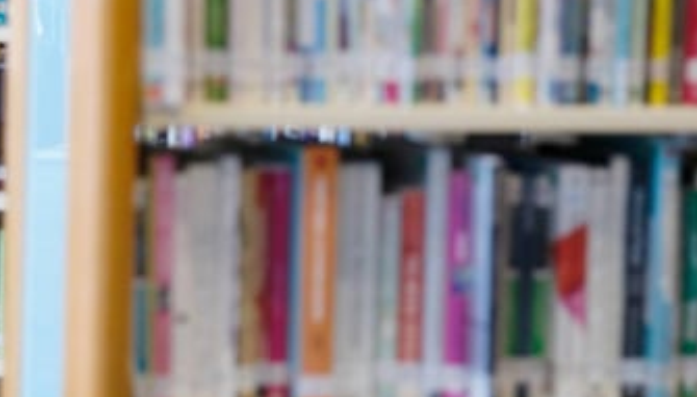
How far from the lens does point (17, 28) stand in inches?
95.2

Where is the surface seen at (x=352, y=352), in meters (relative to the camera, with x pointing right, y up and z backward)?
(0.00, -0.18, -2.12)

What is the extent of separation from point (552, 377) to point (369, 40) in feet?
1.59

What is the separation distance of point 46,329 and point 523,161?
66 cm

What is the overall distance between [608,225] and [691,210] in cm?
12

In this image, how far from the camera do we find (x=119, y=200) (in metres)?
1.95

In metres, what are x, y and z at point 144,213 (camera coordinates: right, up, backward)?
(-0.23, -0.02, -2.02)

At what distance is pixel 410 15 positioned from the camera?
2.08 meters

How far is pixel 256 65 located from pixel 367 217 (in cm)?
23

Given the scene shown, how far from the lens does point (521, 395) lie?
7.21ft

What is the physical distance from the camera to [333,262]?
2.09 meters

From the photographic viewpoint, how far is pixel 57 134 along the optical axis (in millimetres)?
2302

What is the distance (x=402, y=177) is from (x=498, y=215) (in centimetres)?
12

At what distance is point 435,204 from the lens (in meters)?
2.13

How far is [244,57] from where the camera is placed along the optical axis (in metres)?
2.03

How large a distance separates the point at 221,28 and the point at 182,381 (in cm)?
41

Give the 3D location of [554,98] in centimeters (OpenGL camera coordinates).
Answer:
(25, 12, -216)

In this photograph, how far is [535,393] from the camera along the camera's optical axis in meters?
2.20
